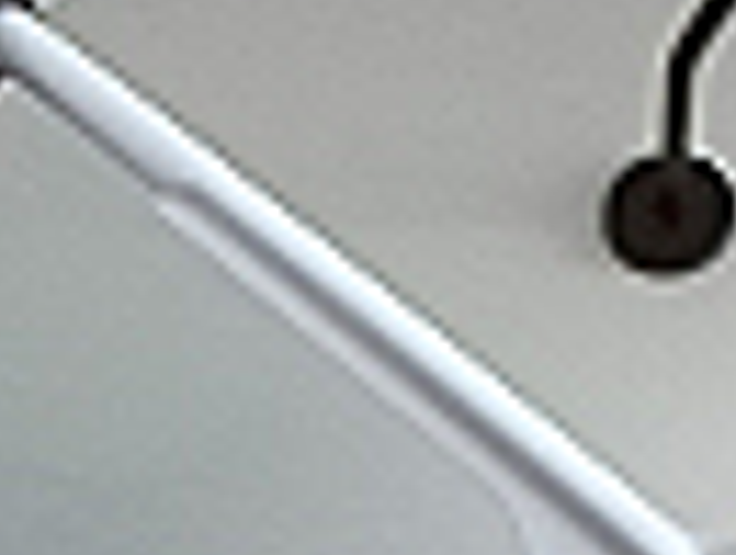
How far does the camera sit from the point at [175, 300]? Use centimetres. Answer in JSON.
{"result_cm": 35.2}
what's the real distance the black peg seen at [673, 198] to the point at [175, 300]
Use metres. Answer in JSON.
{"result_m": 0.167}
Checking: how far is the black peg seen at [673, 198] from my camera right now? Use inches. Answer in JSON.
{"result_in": 12.0}
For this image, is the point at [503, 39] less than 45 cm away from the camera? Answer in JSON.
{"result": true}
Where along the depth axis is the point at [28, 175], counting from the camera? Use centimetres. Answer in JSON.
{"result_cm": 38.9}
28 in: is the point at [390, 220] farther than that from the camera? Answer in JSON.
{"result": false}
